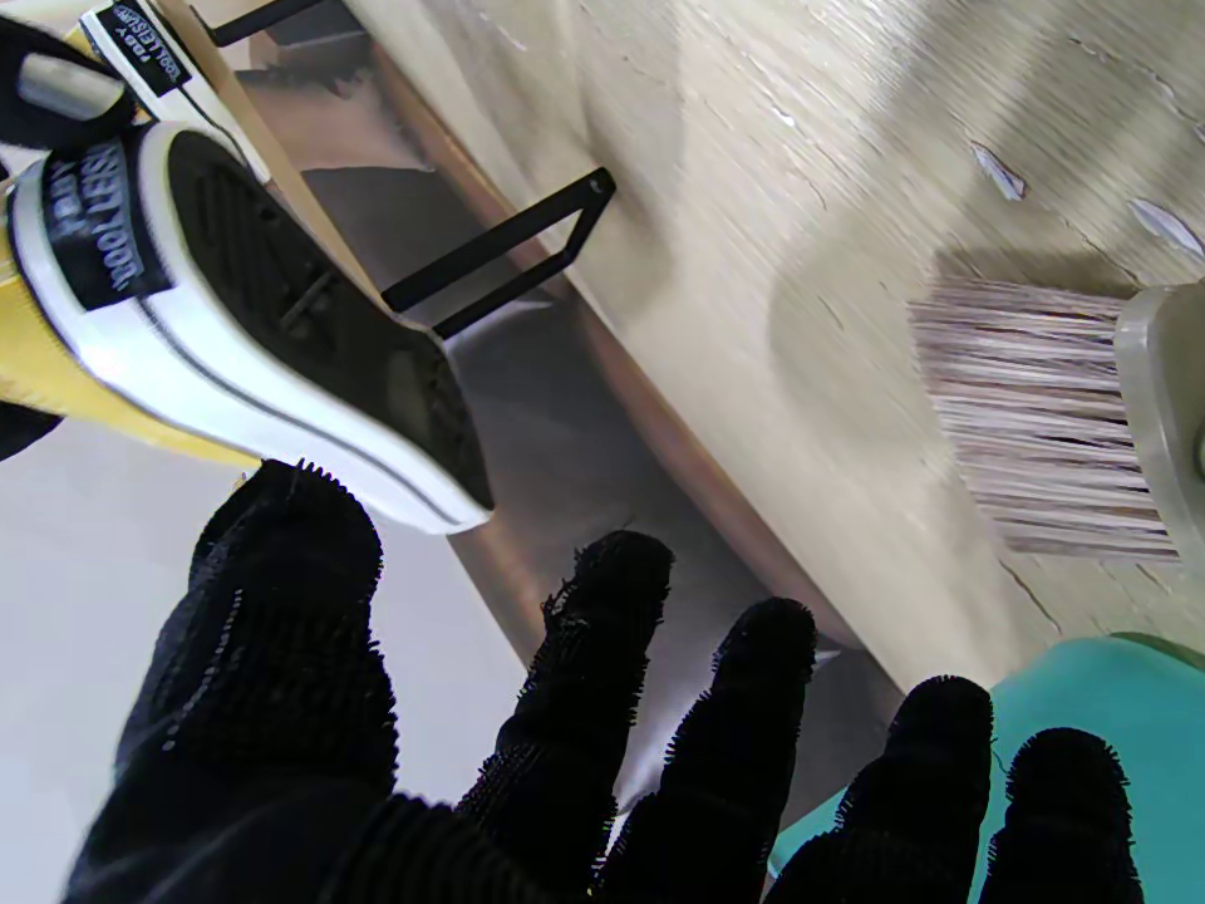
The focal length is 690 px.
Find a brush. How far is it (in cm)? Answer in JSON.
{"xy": [1028, 353], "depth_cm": 17.5}
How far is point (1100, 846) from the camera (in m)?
0.10
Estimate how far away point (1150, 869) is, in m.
0.17
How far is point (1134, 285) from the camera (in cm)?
16.0
